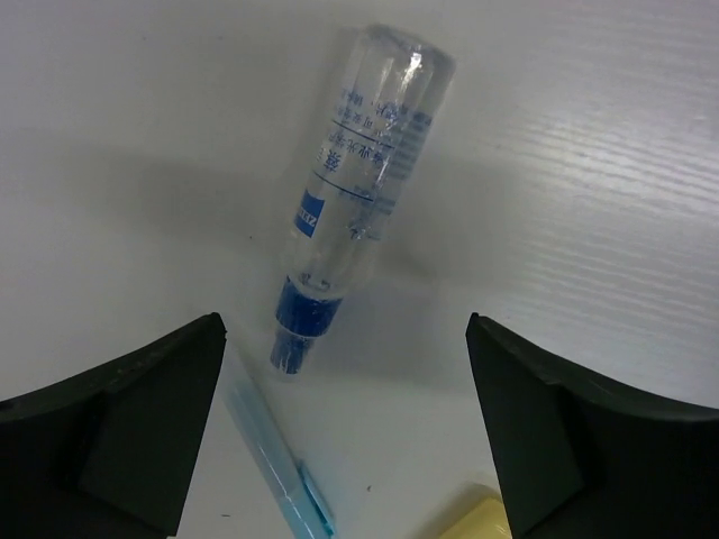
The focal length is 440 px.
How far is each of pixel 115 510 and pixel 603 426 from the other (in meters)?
0.09

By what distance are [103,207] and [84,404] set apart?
14.3cm

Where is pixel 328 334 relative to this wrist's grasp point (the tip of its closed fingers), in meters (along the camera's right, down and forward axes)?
(-0.009, 0.009, 0.043)

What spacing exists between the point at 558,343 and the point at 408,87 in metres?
0.11

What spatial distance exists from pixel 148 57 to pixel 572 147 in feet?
0.53

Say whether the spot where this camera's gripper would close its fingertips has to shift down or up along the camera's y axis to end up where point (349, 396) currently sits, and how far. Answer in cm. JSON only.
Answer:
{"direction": "down", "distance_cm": 3.9}

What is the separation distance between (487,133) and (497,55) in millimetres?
25

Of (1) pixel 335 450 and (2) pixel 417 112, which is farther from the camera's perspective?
(1) pixel 335 450

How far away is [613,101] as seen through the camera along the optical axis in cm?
14.6

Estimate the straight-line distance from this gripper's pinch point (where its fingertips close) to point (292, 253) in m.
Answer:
0.04

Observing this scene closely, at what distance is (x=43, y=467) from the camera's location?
6.6cm

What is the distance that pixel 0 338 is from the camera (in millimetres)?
227

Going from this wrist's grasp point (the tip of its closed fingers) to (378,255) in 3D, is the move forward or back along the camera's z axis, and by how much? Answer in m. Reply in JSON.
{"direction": "forward", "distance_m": 0.028}

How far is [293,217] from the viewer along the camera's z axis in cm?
17.8

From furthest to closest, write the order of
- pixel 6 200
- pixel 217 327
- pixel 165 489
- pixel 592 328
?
pixel 6 200
pixel 592 328
pixel 217 327
pixel 165 489

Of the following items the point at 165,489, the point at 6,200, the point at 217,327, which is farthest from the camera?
the point at 6,200

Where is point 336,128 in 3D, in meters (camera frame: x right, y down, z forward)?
(-0.009, -0.048, 0.148)

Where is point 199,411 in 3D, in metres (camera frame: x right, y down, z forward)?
(-0.048, 0.041, 0.128)

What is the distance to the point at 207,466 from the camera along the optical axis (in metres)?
0.23

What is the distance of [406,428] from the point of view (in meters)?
0.20

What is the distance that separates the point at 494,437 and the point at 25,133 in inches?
8.72

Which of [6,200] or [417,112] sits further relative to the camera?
[6,200]

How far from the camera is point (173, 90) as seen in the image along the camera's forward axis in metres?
0.17

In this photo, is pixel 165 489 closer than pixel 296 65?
Yes

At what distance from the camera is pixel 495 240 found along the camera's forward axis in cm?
16.7

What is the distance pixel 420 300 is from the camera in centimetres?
18.0

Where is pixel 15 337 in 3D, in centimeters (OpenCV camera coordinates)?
(-18.0, 3.5, 22.5)
